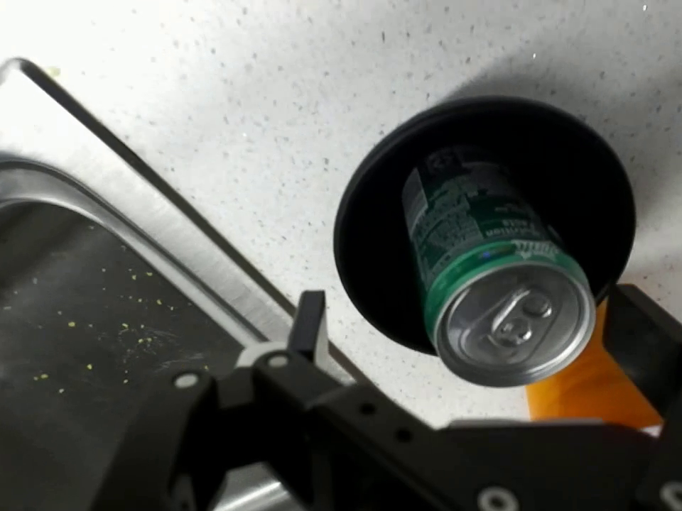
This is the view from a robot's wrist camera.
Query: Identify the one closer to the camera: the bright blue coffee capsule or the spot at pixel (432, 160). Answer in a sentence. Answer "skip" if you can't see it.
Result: skip
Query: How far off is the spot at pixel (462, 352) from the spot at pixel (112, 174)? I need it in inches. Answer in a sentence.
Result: In the real scene, the spot at pixel (112, 174) and the spot at pixel (462, 352) are separated by 7.7 inches, point to point.
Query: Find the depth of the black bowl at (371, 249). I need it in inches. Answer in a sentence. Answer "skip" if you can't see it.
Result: From the look of it, the black bowl at (371, 249) is 9.8 inches from the camera.
